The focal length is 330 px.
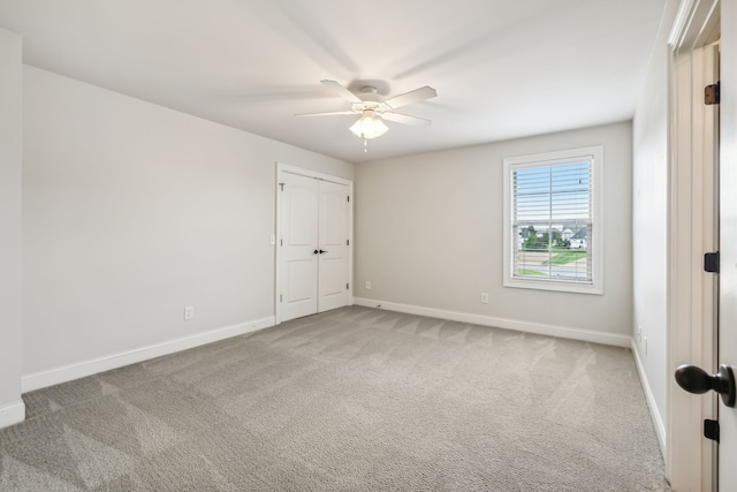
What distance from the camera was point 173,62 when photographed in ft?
8.01

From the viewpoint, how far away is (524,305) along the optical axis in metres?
4.17

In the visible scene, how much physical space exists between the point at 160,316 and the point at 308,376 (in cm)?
168

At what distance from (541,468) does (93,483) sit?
2250 millimetres

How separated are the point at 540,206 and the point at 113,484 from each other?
452cm

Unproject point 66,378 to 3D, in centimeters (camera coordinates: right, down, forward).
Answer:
(-247, 108, 266)

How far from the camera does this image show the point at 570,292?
152 inches

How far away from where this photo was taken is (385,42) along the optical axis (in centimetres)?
216

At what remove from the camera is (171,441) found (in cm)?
191

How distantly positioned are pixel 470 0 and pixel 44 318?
12.3 feet

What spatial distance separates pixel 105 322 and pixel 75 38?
2220mm

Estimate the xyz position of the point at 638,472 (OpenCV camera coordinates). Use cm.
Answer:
(139, 117, 168)

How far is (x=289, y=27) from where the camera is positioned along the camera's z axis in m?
2.03

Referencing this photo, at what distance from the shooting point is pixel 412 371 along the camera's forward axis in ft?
9.64

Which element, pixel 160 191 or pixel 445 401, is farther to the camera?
pixel 160 191

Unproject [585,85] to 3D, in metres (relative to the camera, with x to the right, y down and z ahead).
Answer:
(1.83, -1.35, 2.74)

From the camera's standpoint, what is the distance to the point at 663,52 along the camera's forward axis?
185 cm

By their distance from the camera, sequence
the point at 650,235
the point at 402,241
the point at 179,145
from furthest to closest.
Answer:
the point at 402,241 > the point at 179,145 > the point at 650,235

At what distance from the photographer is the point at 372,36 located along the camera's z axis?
6.89 feet

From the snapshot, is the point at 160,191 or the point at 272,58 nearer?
the point at 272,58

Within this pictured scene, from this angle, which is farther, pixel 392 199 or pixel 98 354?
pixel 392 199

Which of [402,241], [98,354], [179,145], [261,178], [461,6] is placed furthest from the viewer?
[402,241]

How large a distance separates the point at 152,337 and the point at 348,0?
335 centimetres
